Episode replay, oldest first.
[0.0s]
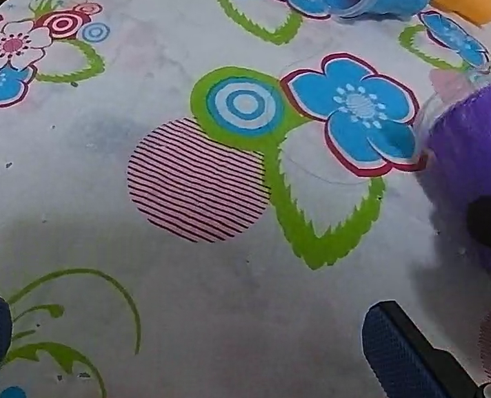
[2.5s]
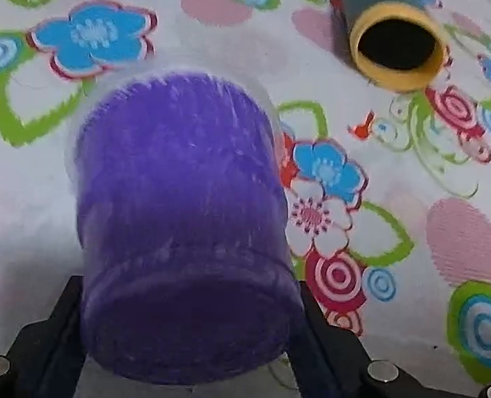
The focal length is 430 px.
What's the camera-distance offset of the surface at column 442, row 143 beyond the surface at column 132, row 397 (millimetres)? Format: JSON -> {"value_mm": 122}
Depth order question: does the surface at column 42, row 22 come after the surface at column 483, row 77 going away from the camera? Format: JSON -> {"value": false}
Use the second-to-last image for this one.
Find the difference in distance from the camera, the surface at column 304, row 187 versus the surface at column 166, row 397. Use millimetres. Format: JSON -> {"value_mm": 60}
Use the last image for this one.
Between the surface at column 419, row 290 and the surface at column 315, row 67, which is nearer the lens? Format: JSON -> {"value": "surface at column 419, row 290"}
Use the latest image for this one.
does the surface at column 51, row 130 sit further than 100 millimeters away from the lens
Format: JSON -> {"value": true}
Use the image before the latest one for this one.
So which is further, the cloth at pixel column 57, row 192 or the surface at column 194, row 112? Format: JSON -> {"value": "surface at column 194, row 112"}
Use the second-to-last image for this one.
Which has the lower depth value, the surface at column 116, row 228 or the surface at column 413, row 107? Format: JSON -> {"value": "surface at column 116, row 228"}
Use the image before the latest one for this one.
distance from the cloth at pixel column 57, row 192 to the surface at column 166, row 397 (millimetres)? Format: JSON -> {"value_mm": 84}
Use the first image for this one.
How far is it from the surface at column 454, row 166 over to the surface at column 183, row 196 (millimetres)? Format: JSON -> {"value_mm": 117}
